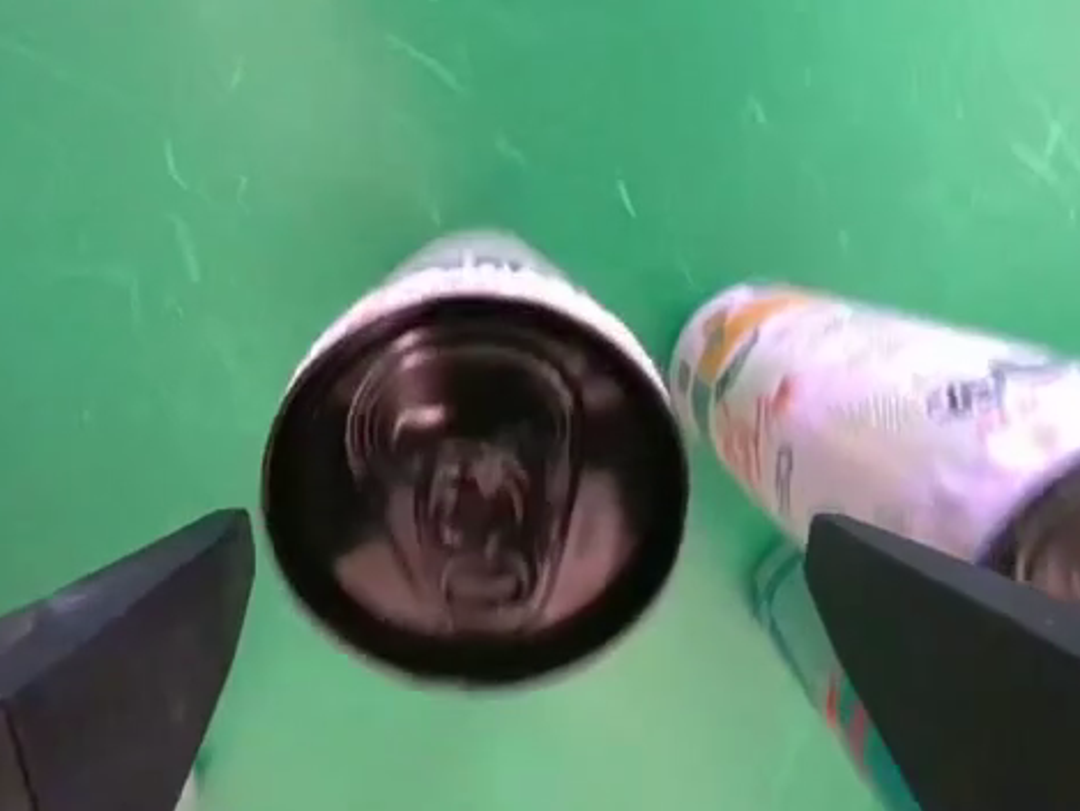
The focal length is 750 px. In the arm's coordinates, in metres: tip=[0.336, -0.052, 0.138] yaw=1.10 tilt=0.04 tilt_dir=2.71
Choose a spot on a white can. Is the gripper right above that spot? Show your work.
White can: pixel (901, 420)
Spot straight below the gripper: (533, 542)
Error right in the picture ≈ 0.064 m
Error up in the picture ≈ 0.013 m
Picture right, in the arm's axes = (cos(yaw), sin(yaw)) = (cos(1.10), sin(1.10)) = (0.454, 0.891)
Picture up, in the arm's axes = (-sin(yaw), cos(yaw)) = (-0.891, 0.454)
Move = error right × picture right + error up × picture up = 0.064 × (0.454, 0.891) + 0.013 × (-0.891, 0.454) = (0.017, 0.063) m
Goal = tip + move = (0.336, -0.052) + (0.017, 0.063) = (0.353, 0.011) m
Distance to move = √(0.017² + 0.063²) = 0.065 m
Lined up (within 0.02 m)? 0.065 ≥ 0.02, so no
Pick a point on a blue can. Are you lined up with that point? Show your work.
Blue can: pixel (784, 597)
Spot straight below the gripper: (533, 542)
Error right in the picture ≈ 0.099 m
Error up in the picture ≈ -0.087 m
Picture right, in the arm's axes = (cos(yaw), sin(yaw)) = (cos(1.10), sin(1.10)) = (0.454, 0.891)
Picture up, in the arm's axes = (-sin(yaw), cos(yaw)) = (-0.891, 0.454)
Move = error right × picture right + error up × picture up = 0.099 × (0.454, 0.891) + (-0.087) × (-0.891, 0.454) = (0.122, 0.049) m
Goal = tip + move = (0.336, -0.052) + (0.122, 0.049) = (0.458, -0.003) m
Distance to move = √(0.122² + 0.049²) = 0.131 m
Lined up (within 0.02 m)? 0.131 ≥ 0.02, so no
